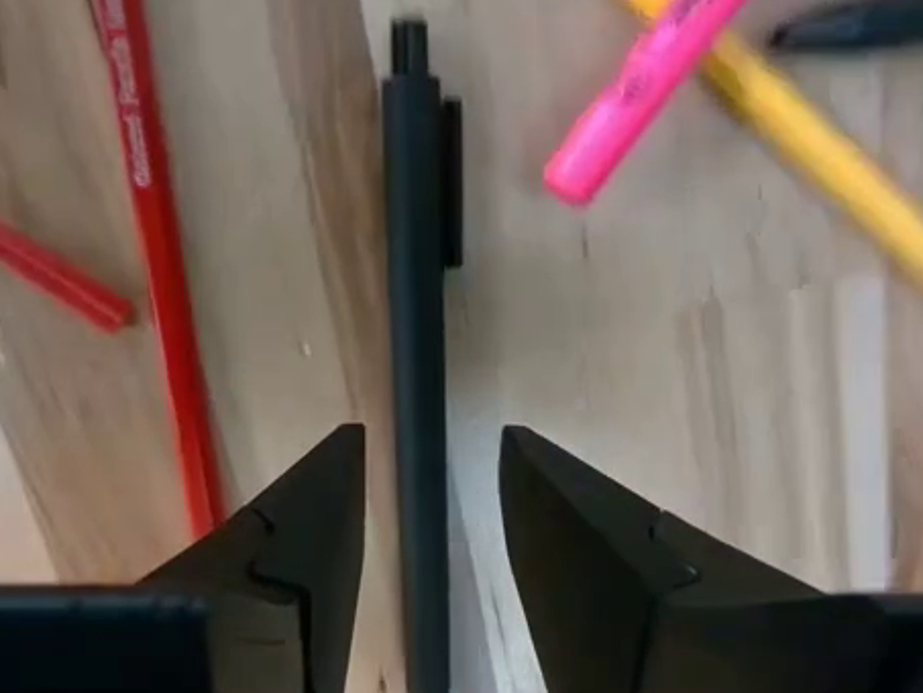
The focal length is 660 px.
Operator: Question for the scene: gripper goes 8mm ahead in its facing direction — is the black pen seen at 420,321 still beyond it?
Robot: Yep.
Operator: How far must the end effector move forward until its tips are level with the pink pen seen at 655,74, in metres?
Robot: 0.017m.
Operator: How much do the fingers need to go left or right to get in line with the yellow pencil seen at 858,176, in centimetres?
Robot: Right 7.6cm.
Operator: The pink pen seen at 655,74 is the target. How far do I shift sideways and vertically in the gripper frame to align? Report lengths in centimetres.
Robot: Right 3.3cm, up 6.0cm.
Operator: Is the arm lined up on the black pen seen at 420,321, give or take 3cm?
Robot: Yep.
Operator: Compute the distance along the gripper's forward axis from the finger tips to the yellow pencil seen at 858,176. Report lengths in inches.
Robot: 1.0in.
